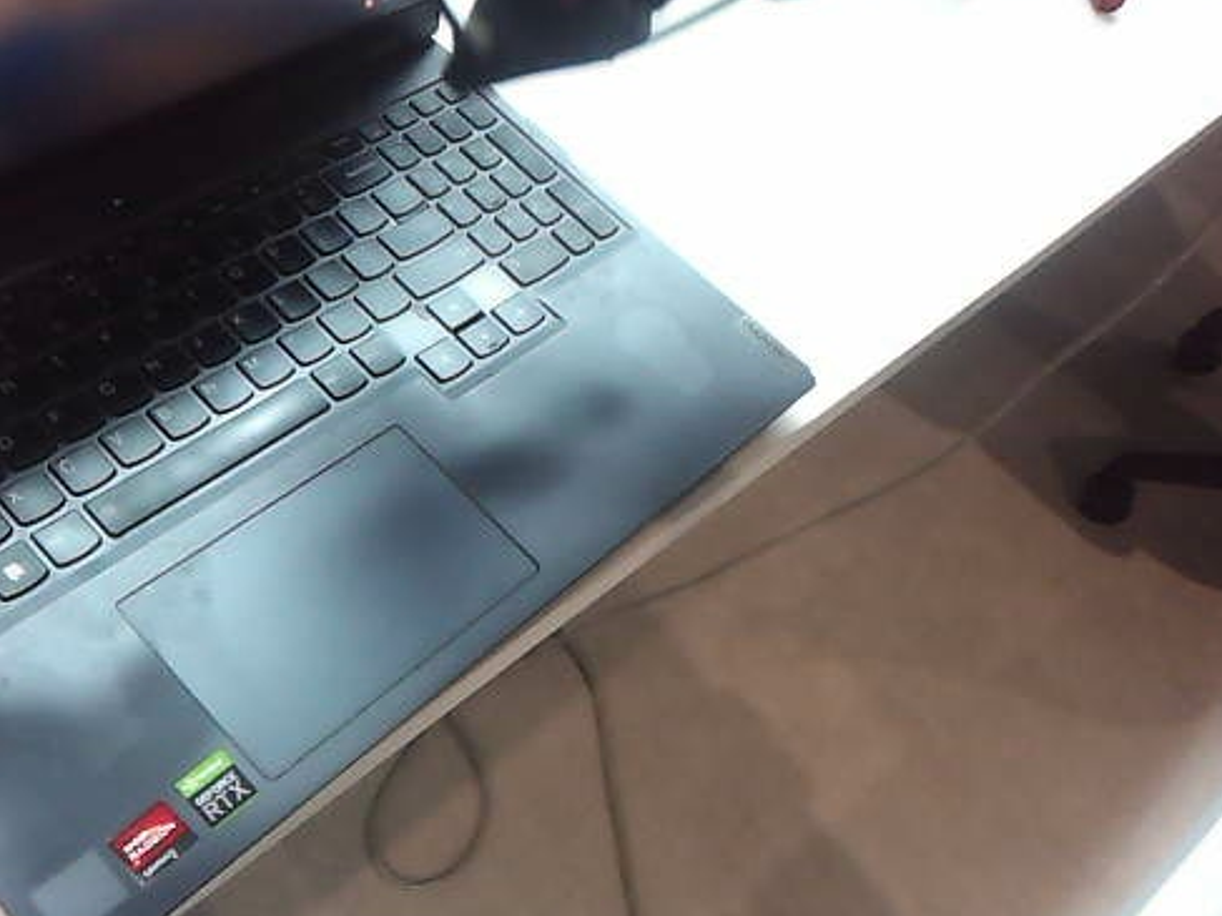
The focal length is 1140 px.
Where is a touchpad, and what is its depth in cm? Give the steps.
Location: (327, 598)
Edges: (264, 510), (401, 680)
Apparent span = √((401 - 264)² + (680 - 510)²) = 218 px
Actual span ≈ 7.4 cm
Depth = focal length × actual span / apparent span = 1140 × 7.4 / 218 = 38.7 cm
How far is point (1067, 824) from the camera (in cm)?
134.0
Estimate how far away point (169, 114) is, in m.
0.438
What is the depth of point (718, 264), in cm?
51.2
